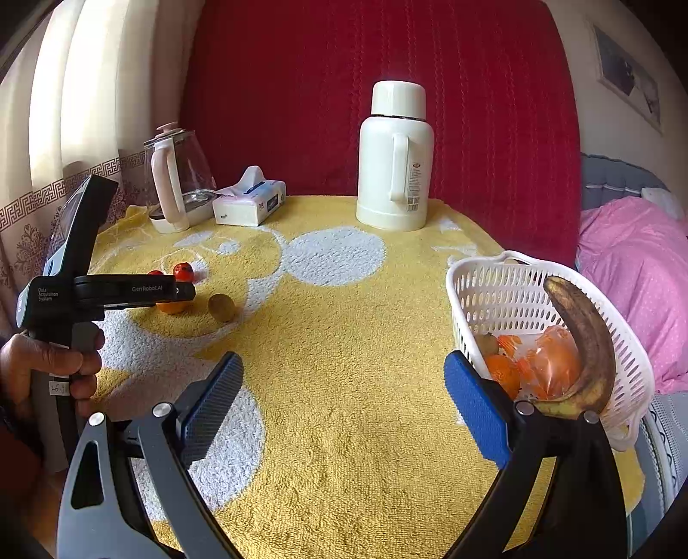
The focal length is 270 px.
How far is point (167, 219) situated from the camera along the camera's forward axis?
0.364 meters

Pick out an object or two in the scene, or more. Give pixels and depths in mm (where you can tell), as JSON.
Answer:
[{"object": "browned banana", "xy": [581, 340]}, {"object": "white basket", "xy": [486, 293], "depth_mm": 199}]

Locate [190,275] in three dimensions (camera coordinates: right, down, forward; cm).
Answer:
(-17.8, -0.8, 27.9)

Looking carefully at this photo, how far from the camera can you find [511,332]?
0.208 metres

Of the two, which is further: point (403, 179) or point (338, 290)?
point (403, 179)

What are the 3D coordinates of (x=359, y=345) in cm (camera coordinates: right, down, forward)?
(1.5, 5.2, 21.4)

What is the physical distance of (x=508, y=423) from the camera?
6.0 centimetres

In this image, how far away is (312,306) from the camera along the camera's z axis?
255mm

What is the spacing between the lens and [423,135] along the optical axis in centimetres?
34.2

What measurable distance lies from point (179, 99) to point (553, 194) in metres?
1.623

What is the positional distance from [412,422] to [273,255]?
254 mm

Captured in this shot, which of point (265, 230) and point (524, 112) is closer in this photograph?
point (265, 230)

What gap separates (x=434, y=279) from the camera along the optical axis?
295 millimetres

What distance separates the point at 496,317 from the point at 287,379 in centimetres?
18.4

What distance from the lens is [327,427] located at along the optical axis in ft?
0.500

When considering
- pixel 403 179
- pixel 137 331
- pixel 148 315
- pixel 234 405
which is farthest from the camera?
pixel 403 179

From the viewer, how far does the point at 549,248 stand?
2.683 feet

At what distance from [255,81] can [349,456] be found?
114.4 centimetres
